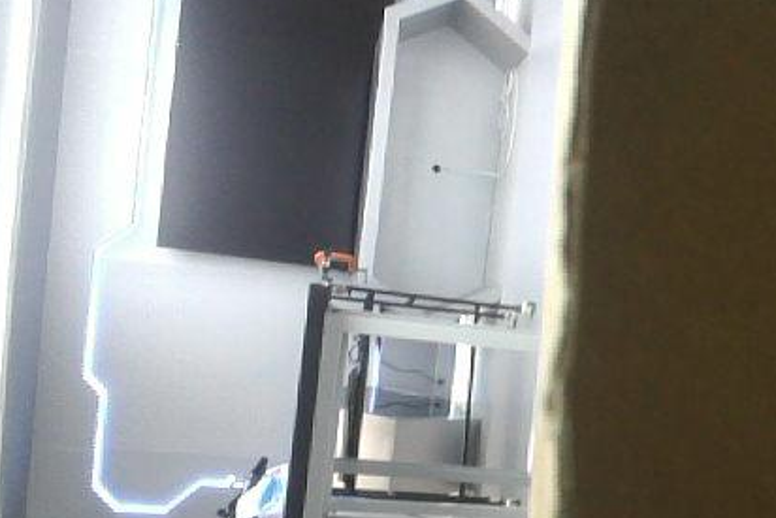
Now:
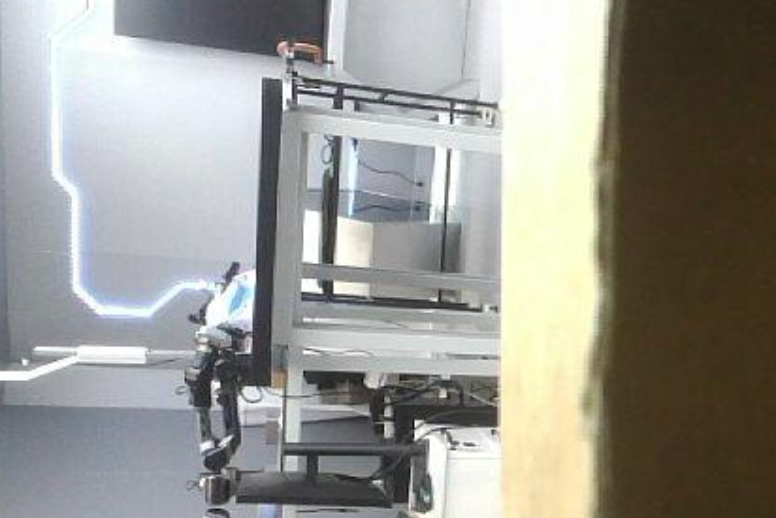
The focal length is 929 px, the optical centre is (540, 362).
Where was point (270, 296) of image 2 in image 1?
[303, 489]
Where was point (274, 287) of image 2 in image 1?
[307, 480]
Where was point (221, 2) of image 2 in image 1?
[260, 216]
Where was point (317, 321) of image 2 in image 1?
[342, 514]
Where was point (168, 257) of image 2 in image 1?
[190, 453]
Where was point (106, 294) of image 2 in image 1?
[123, 492]
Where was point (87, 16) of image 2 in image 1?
[132, 229]
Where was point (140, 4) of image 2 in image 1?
[184, 218]
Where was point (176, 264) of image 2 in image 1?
[197, 461]
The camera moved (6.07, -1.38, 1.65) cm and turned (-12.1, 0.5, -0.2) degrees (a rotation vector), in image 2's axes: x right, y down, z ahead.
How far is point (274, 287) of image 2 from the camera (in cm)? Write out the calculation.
Same point in image 1: (307, 480)
Lens distortion: small
With the camera's turn undone = (307, 480) rotated by (12.1, -0.5, 0.2) degrees = (299, 282)
Shift in x = 299 - 274 = 25 px
Pixels from centre = 299 - 540 = -241 px
Depth = (focal length * move right - pixels from centre * move ahead) / shift = (929 * 6.07 - (-241) * 1.65) / 25 = (5639.03 - (-397.65)) / 25 = 6036.68 / 25 = 241.5 cm
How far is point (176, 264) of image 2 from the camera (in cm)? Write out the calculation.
Same point in image 1: (197, 461)
Lens distortion: small
With the camera's turn undone = (197, 461) rotated by (12.1, -0.5, 0.2) degrees = (188, 263)
Shift in x = 188 - 176 = 12 px
Pixels from centre = 188 - 540 = -352 px
Depth = (focal length * move right - pixels from centre * move ahead) / shift = (929 * 6.07 - (-352) * 1.65) / 12 = (5639.03 - (-580.8)) / 12 = 6219.83 / 12 = 518.3 cm
